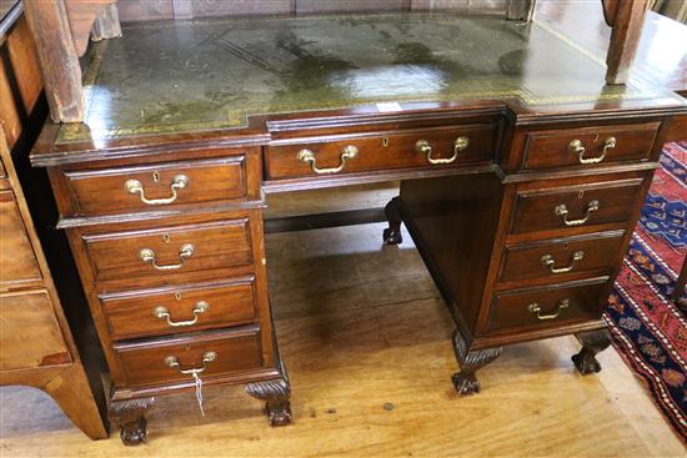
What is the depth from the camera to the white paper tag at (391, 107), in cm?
137.2
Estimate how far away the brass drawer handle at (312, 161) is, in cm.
139.8
